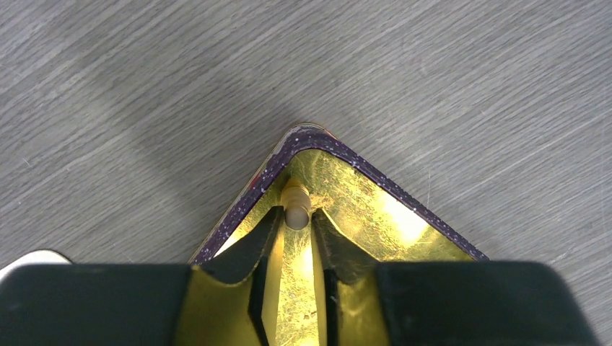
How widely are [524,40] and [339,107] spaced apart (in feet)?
0.323

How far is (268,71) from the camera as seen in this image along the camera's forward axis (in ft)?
0.503

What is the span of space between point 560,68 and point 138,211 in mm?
234

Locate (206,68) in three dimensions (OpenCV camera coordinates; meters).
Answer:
(-0.047, -0.053, 0.151)

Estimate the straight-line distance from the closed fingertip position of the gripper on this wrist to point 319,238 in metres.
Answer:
0.046

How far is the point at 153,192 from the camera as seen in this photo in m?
0.166

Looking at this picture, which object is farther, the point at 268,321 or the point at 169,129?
the point at 169,129

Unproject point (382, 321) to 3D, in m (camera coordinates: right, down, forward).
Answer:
(0.009, 0.016, 0.034)

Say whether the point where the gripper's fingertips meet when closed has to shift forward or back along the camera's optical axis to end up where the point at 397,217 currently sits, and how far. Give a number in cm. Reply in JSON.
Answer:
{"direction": "forward", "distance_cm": 1.9}

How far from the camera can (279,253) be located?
11.3 centimetres

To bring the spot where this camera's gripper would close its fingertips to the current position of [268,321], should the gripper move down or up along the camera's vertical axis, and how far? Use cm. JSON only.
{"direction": "down", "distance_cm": 2.0}

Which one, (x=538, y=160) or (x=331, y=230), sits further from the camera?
(x=538, y=160)

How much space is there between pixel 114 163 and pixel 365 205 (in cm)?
13.3

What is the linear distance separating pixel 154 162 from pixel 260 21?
3.50 inches

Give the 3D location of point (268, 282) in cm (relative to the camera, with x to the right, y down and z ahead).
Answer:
(-0.9, 2.7, 8.0)

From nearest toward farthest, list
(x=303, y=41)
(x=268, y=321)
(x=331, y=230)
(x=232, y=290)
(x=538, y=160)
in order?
(x=232, y=290)
(x=268, y=321)
(x=331, y=230)
(x=303, y=41)
(x=538, y=160)

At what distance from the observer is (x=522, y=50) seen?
15.6 centimetres

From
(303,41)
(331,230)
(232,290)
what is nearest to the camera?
(232,290)

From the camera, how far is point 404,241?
0.174 meters

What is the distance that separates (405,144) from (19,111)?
195mm

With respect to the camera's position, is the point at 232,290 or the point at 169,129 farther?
the point at 169,129

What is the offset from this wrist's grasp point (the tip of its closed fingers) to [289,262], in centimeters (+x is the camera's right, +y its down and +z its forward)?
(-0.4, 3.0, 2.7)

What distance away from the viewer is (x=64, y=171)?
16.1cm

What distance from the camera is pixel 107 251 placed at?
0.174 metres

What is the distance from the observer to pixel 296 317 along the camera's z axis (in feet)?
0.619

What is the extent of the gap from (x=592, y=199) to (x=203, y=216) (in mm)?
224

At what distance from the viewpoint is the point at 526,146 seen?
0.170m
